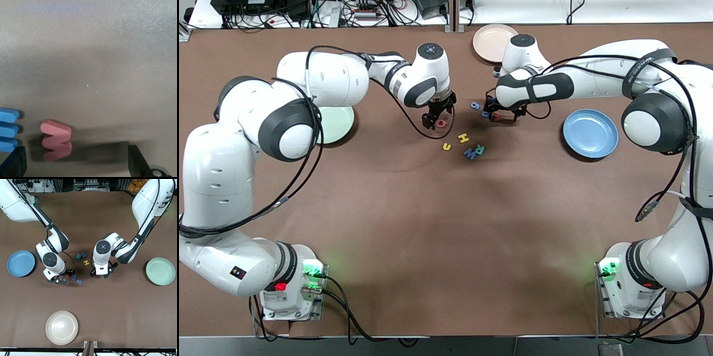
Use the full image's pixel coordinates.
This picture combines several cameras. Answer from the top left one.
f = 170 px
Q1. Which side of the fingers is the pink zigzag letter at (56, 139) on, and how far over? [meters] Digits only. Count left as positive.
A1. 0.017

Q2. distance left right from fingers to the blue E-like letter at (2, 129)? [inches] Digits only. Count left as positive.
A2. 2.4

